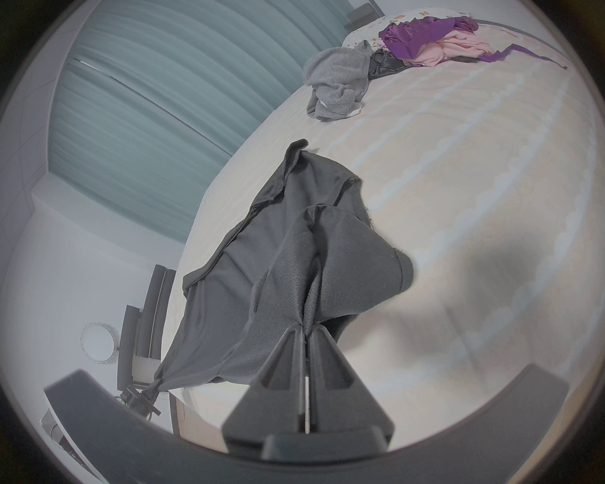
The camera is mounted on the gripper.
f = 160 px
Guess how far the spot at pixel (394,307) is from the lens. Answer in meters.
I'd estimate 0.113 m.

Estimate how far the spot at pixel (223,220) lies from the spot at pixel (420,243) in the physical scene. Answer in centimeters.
Best guess: 51.2 cm.

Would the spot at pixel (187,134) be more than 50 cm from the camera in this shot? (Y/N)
Y

